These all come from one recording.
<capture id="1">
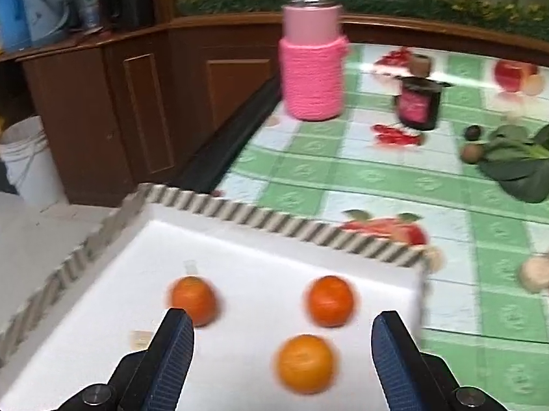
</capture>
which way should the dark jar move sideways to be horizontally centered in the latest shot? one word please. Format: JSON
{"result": "left"}
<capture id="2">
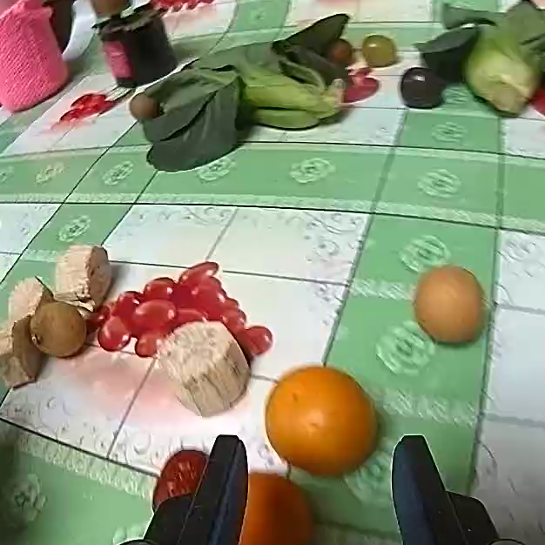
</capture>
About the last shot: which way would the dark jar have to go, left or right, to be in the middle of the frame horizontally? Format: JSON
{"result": "right"}
